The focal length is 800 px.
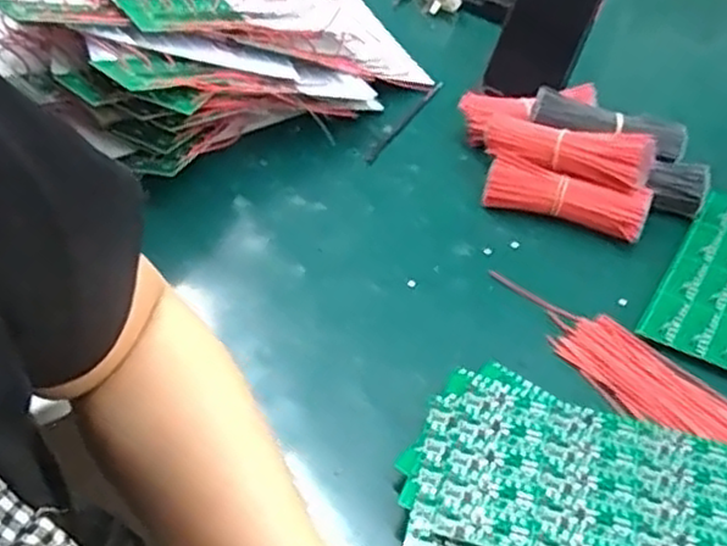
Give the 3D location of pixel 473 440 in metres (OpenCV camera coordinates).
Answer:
(0.059, 0.090, 0.428)

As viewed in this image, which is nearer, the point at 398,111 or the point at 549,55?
the point at 398,111

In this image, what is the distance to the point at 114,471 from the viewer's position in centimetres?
35.1

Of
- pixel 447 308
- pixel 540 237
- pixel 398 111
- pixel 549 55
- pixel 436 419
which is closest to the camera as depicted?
pixel 436 419

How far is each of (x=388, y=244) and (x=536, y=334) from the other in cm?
12.8

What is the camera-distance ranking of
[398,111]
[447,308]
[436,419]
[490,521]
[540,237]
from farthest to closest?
[398,111]
[540,237]
[447,308]
[436,419]
[490,521]

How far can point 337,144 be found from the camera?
0.673 m

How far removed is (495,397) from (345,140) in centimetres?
30.3

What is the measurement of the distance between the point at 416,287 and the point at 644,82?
66.8 cm

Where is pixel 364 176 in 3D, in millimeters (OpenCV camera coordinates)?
(0, -79, 648)

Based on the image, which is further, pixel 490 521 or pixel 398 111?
pixel 398 111

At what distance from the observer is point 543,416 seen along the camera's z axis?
0.442 m

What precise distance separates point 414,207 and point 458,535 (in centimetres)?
28.9

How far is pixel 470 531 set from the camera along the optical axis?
38.9 cm

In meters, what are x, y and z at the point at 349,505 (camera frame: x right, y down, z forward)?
(-0.008, 0.124, 0.424)

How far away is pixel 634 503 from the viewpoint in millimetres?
403

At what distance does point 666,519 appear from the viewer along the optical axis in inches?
15.68

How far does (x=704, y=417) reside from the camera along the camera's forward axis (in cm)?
47.0

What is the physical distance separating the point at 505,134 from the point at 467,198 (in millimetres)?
57

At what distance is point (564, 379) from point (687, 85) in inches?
26.37

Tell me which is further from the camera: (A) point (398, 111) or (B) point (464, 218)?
(A) point (398, 111)

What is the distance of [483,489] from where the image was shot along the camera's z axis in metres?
0.406

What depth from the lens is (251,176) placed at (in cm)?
62.9
